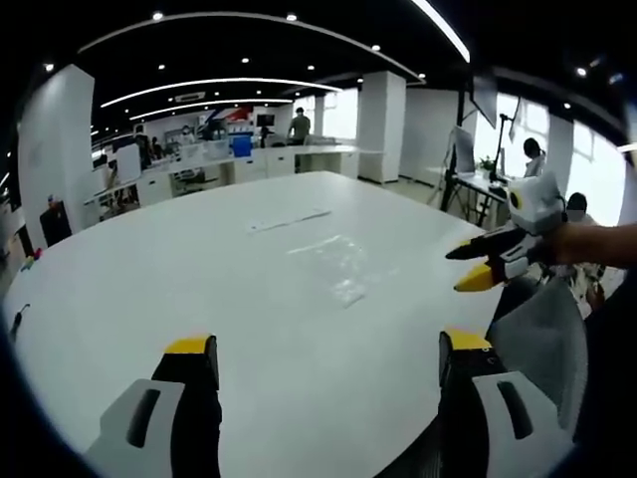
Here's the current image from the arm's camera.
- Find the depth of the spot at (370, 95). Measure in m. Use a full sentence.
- From the lens, the spot at (370, 95) is about 3.90 meters away.
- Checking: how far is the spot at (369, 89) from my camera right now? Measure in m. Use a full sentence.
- As far as I can tell, the spot at (369, 89) is 3.85 meters from the camera.
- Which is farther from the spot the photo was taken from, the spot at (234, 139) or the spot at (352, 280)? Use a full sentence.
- Comparing how far the spot at (234, 139) and the spot at (352, 280) are from the camera, the farther is the spot at (234, 139).
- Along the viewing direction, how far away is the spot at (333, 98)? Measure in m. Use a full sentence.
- The depth of the spot at (333, 98) is 5.36 meters.
